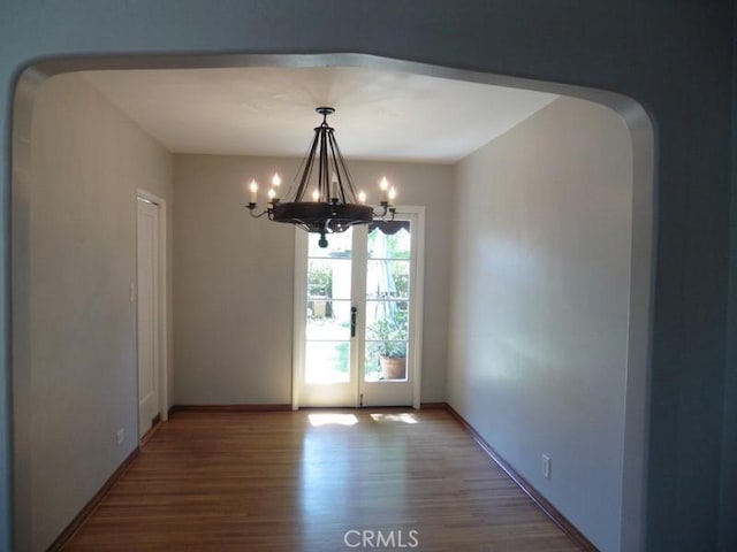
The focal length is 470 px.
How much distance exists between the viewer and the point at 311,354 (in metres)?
4.79

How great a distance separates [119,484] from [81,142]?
7.28 feet

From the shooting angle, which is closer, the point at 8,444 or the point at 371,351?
the point at 8,444

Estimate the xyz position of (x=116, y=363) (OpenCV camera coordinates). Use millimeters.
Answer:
(-1724, 604, 3193)

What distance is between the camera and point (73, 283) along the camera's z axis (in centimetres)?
258

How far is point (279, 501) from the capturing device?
2.94 meters

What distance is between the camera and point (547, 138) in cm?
295

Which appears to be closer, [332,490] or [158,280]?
[332,490]

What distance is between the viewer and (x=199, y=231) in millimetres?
4590

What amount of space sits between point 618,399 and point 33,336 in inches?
110

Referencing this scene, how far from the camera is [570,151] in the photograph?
106 inches

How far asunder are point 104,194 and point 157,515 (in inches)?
79.0

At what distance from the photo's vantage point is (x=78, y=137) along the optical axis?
2.64 meters

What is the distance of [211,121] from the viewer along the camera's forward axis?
135 inches

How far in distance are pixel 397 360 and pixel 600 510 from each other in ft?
8.84

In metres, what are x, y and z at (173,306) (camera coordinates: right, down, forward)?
(-1.92, 0.30, 4.58)

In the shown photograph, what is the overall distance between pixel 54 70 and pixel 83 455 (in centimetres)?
217

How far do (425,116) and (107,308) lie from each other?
8.20 ft

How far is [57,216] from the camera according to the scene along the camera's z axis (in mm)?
2402

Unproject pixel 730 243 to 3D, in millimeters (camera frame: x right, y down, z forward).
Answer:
(1312, -119, 1688)

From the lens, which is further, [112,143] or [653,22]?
[112,143]

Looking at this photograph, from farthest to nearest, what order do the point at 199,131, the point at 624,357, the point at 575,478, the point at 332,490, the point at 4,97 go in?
the point at 199,131
the point at 332,490
the point at 575,478
the point at 624,357
the point at 4,97

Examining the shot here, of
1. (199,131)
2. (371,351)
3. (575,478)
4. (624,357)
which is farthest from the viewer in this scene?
(371,351)
